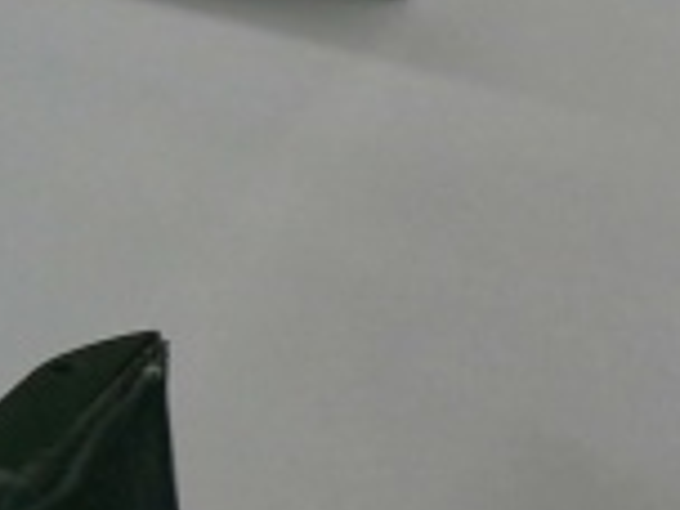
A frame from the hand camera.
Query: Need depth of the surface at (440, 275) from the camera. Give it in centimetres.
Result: 17.4 cm
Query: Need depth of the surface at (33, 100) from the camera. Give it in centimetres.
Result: 21.8 cm
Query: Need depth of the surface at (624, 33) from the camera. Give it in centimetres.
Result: 20.5 cm
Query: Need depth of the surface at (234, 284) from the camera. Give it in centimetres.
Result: 18.0 cm
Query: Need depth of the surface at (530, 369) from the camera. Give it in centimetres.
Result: 15.9 cm
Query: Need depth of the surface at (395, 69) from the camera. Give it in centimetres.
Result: 20.8 cm
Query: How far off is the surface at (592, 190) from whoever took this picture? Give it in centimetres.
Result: 18.1 cm
